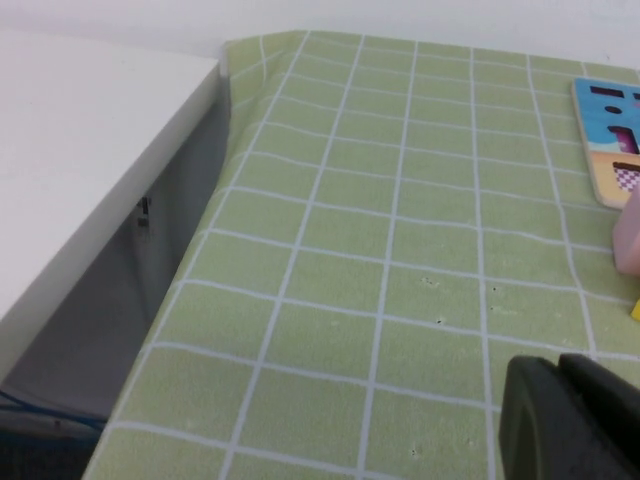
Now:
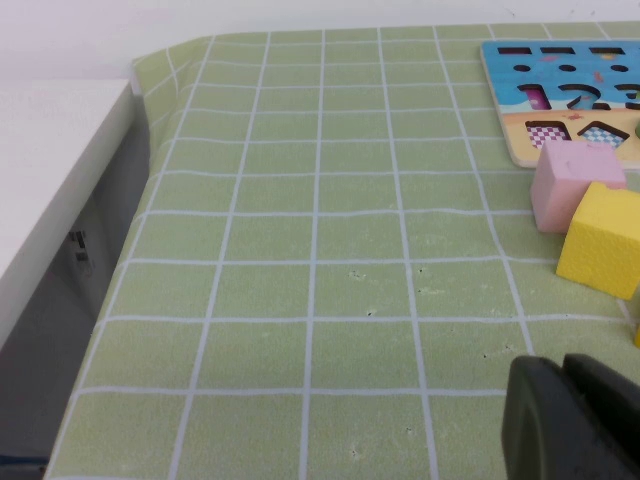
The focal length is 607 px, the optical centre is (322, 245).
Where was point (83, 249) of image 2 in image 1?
[146, 215]
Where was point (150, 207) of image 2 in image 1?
[234, 183]
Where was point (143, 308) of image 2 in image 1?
[220, 276]
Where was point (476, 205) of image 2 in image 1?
[556, 235]
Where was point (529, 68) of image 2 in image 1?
[620, 111]
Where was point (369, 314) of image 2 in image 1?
[439, 322]
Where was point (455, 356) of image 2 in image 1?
hidden
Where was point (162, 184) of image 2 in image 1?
[247, 163]
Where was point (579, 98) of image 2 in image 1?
out of view
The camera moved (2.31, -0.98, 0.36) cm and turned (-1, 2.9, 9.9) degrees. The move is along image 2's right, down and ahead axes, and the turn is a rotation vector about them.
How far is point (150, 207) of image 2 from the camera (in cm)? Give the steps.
In image 1: (234, 183)
Lens distortion: small
With the camera's turn undone = (234, 183) rotated by (1, -2.9, -9.9) degrees = (192, 191)
Disparity in x = 192 − 150 = 42 px
Pixels from centre = 192 − 322 = -130 px
Depth = (focal length × move right − pixels from centre × move ahead) / disparity = (607 × 2.31 − (-130) × 0.36) / 42 = (1402.17 − (-46.8)) / 42 = 1448.97 / 42 = 34.5 cm
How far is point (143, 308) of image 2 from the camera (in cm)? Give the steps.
In image 1: (220, 276)
Lens distortion: small
With the camera's turn undone = (220, 276) rotated by (1, -2.9, -9.9) degrees = (194, 286)
Disparity in x = 194 − 143 = 51 px
Pixels from centre = 194 − 322 = -128 px
Depth = (focal length × move right − pixels from centre × move ahead) / disparity = (607 × 2.31 − (-128) × 0.36) / 51 = (1402.17 − (-46.08)) / 51 = 1448.25 / 51 = 28.4 cm
